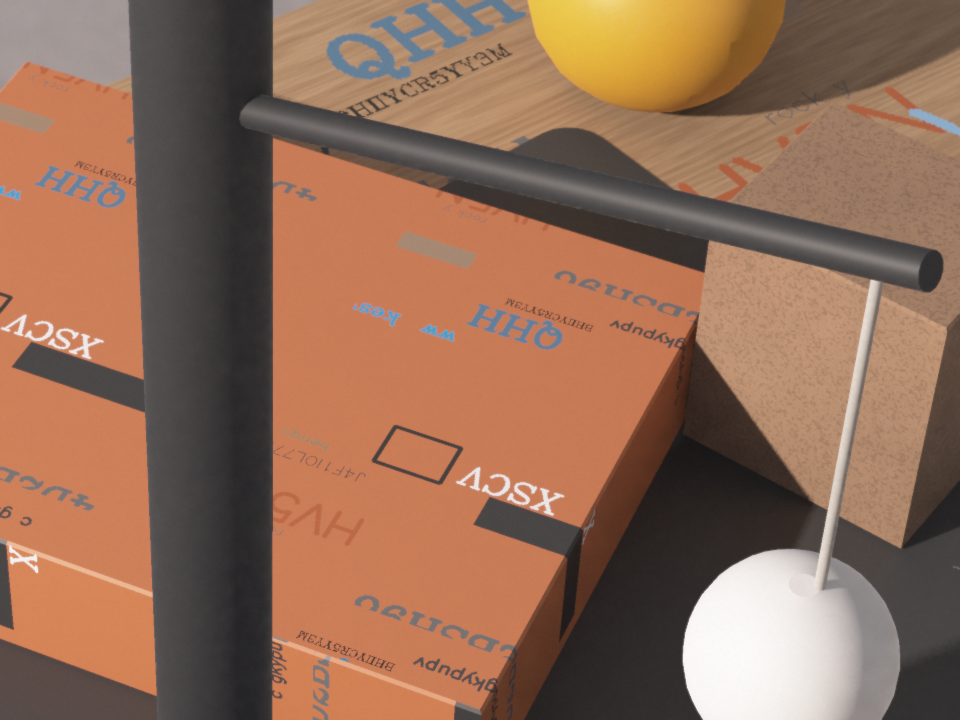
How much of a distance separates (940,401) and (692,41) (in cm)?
16.7

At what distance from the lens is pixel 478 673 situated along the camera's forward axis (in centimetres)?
72.1

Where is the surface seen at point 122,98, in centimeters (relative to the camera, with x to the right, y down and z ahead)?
(-10.3, -7.6, 87.1)

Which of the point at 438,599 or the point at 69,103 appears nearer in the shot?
the point at 438,599

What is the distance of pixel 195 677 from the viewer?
1.990 feet

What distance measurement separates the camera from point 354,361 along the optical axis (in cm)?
79.6

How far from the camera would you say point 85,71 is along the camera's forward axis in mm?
1268

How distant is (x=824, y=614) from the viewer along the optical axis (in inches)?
18.51

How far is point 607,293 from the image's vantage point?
2.691ft

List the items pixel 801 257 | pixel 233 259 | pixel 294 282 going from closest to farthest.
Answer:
pixel 801 257 < pixel 233 259 < pixel 294 282

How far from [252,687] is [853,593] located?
6.96 inches

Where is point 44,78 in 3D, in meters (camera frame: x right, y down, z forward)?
(-0.127, -0.082, 0.875)

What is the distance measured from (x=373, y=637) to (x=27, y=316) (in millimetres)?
145

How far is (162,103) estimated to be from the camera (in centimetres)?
50.6

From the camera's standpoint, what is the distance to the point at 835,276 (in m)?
0.767

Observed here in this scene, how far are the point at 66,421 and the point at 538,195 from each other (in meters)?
0.333

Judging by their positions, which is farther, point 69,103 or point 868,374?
point 69,103

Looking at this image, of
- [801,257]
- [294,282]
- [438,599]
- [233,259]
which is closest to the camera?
[801,257]

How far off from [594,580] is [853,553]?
7.3 centimetres

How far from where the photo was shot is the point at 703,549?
806 mm

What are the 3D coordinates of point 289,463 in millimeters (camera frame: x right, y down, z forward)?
(-49, 26, 768)

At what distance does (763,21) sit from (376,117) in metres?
0.123
